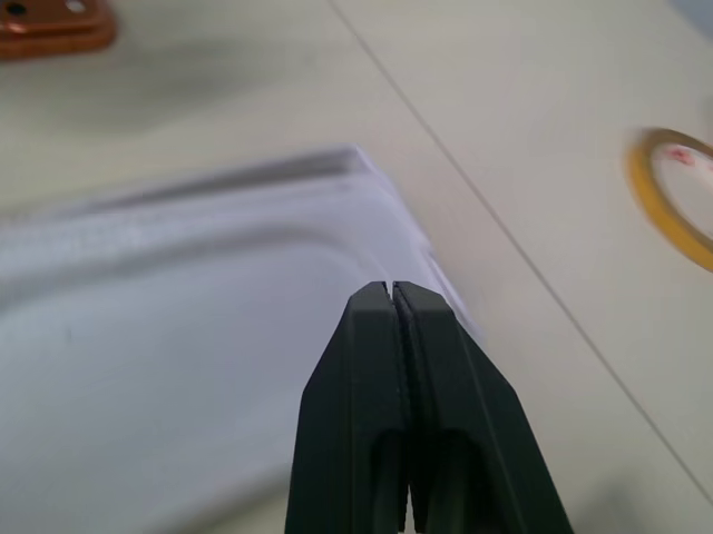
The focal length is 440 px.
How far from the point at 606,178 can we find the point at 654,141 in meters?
0.071

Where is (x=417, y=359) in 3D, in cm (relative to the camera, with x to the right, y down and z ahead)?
(1.0, 1.4, 6.7)

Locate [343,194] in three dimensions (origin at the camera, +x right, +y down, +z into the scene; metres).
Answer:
(-0.003, -0.032, 0.196)

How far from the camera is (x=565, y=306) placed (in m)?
0.211

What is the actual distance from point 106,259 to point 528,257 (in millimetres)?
186

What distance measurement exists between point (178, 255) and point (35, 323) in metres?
0.048

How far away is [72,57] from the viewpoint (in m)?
0.198

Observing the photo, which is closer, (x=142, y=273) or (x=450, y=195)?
(x=142, y=273)

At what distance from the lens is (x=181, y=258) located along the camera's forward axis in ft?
0.515

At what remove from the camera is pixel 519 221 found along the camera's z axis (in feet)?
0.755

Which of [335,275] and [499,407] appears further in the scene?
[335,275]

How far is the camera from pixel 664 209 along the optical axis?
26.3cm

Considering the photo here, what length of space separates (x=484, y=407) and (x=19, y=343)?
0.137m

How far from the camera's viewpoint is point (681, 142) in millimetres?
314

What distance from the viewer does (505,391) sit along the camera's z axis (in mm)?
65

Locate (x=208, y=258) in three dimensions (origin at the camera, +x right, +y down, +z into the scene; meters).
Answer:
(-0.052, -0.003, 0.160)

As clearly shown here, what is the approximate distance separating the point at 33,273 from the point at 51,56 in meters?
0.114

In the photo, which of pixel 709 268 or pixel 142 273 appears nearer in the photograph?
pixel 142 273

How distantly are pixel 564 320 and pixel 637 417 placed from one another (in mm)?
50

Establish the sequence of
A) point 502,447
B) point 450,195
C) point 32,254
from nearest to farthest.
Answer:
1. point 502,447
2. point 32,254
3. point 450,195

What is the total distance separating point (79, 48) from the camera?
0.199m

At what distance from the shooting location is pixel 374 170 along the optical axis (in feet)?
0.695

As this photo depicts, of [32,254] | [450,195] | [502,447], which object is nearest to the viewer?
[502,447]
